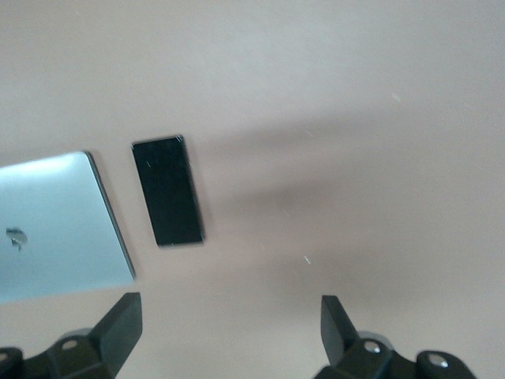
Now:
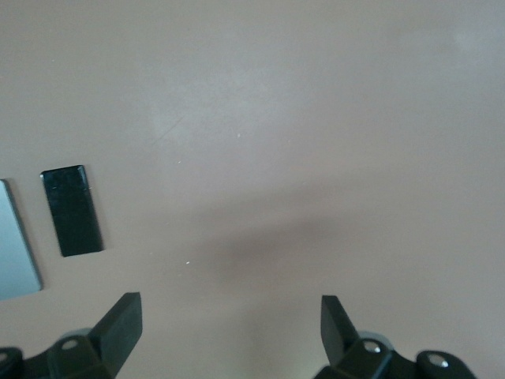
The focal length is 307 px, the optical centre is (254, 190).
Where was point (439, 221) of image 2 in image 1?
out of view
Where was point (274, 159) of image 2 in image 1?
[444, 132]
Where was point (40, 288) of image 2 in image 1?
[132, 279]
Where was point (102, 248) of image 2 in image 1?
[205, 239]
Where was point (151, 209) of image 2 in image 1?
[268, 194]
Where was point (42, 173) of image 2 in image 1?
[132, 144]
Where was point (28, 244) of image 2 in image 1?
[118, 229]
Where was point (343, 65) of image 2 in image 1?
out of view
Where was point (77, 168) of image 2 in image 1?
[176, 139]
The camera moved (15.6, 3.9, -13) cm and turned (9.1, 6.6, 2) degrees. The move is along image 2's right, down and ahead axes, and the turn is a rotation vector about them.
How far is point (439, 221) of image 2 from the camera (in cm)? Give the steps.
In image 1: out of view, so can't triangulate
Estimated depth ≈ 57.8 cm
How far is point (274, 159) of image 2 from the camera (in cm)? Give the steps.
In image 1: (444, 132)
Lens distortion: small
With the camera's turn undone = (444, 132) rotated by (-9.1, -6.6, -2) degrees = (394, 178)
Shift in x = 394 - 274 = 120 px
Pixels from centre = 394 - 254 = 140 px
Depth = (focal length * move right - pixels from centre * move ahead) / shift = (307 * 15.6 - 140 * (-13)) / 120 = (4789.2 - (-1820)) / 120 = 6609.2 / 120 = 55.1 cm
